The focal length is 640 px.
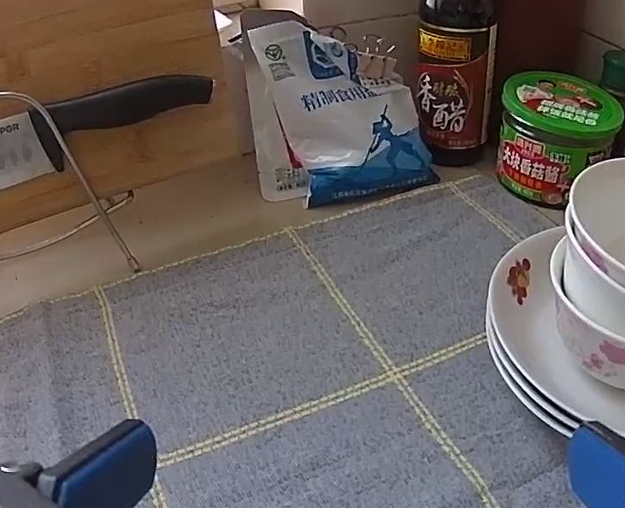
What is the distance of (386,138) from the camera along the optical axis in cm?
50.7

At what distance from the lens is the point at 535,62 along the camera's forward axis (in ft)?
1.78

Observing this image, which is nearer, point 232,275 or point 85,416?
point 85,416

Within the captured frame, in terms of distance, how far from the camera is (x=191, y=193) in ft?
1.79

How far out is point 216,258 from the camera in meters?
0.46

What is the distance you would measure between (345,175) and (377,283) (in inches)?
4.29

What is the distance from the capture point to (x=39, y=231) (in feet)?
1.66

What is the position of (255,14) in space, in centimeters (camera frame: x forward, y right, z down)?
(49.4, -4.9, -19.5)

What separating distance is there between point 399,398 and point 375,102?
0.27 meters

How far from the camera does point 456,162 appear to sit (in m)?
0.55

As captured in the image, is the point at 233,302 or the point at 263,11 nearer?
the point at 233,302

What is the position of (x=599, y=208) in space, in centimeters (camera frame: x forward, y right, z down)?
(31.1, 15.1, -2.5)

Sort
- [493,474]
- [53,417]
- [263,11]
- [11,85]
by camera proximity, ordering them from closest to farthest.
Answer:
[493,474], [53,417], [11,85], [263,11]

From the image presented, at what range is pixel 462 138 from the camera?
0.54 meters

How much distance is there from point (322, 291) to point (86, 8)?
0.26 metres

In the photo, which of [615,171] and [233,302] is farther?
[233,302]

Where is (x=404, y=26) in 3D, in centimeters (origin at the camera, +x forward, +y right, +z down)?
(59.4, 8.8, -22.4)

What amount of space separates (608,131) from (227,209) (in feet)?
1.03

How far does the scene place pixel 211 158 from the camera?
47.3 centimetres

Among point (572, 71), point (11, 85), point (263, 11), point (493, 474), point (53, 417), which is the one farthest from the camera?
point (572, 71)

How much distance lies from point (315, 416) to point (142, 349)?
0.406 feet

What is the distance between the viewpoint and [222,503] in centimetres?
30.0

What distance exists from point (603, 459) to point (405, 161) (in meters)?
0.42
